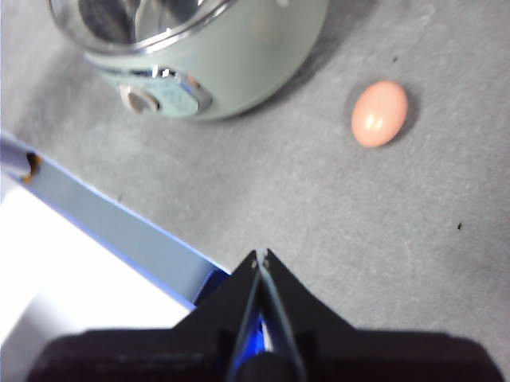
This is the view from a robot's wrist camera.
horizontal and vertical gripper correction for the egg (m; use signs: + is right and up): [0.100, 0.023]
